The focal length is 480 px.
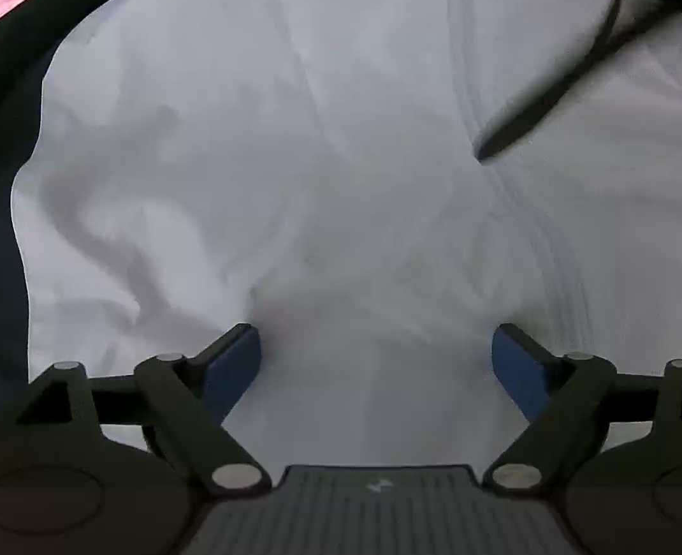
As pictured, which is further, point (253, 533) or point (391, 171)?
point (391, 171)

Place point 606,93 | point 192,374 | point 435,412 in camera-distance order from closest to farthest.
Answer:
point 192,374, point 435,412, point 606,93

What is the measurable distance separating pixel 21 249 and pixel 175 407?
0.459 feet

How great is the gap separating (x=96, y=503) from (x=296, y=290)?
11.2 cm

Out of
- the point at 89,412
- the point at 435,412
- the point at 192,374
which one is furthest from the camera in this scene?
the point at 435,412

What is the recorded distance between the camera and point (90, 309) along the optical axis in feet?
0.528

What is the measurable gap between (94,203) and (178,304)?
0.201 feet

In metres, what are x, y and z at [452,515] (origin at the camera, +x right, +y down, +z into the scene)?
(0.014, 0.031, 0.056)

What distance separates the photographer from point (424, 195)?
17.4 cm

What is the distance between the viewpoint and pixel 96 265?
0.167 meters

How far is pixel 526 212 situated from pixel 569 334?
0.161 ft

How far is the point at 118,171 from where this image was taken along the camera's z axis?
18.4cm

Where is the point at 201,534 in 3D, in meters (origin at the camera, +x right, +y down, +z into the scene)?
(-0.018, 0.033, 0.053)

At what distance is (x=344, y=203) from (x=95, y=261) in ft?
0.322

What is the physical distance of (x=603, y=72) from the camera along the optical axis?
194 millimetres

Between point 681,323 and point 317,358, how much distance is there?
0.443ft

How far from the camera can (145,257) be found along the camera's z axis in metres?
0.169

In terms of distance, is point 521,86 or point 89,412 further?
point 521,86

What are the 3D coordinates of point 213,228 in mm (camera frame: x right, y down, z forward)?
(-47, -18, 171)

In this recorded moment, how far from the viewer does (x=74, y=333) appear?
158 mm

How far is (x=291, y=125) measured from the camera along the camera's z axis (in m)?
0.188

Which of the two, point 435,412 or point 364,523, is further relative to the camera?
point 435,412

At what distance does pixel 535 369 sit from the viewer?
111 millimetres
